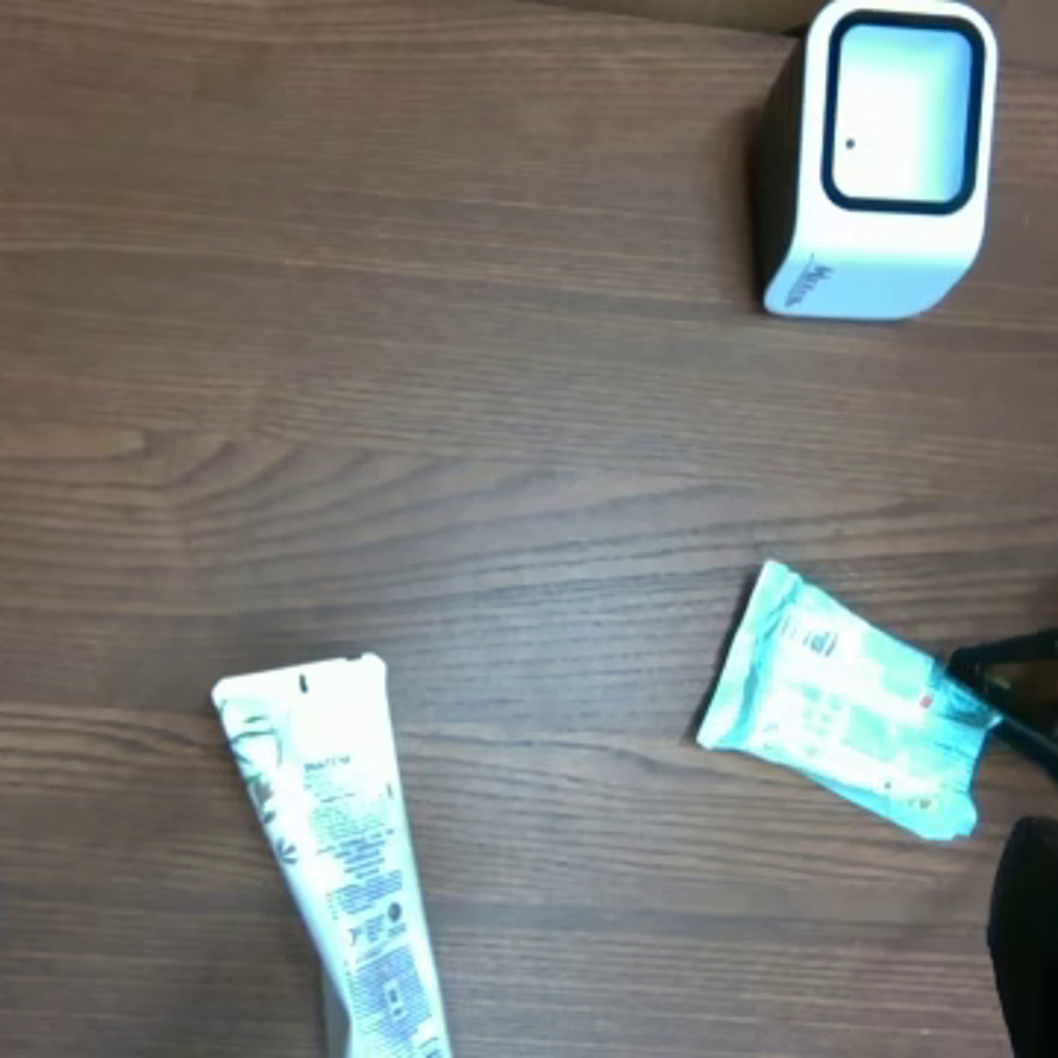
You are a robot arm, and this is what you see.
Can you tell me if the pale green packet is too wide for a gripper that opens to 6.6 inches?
no
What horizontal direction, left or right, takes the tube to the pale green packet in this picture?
right
